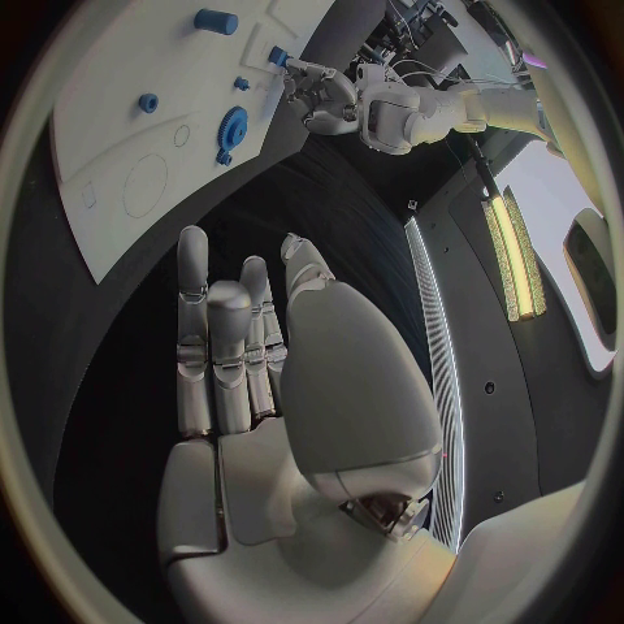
Find the distance between the point at <442, 302> and the camera. In feet, please.
Somewhere near 5.0 ft.
Give me the depth of the point at <427, 226>. In feet, please.
I'd say 7.1 ft.
From this vantage point, how far off is the point at <393, 282>? In feet, please.
5.0 ft from the camera.
how far is it the point at <442, 302> to the point at <427, 212>
In feet, please.
Close to 4.9 ft.
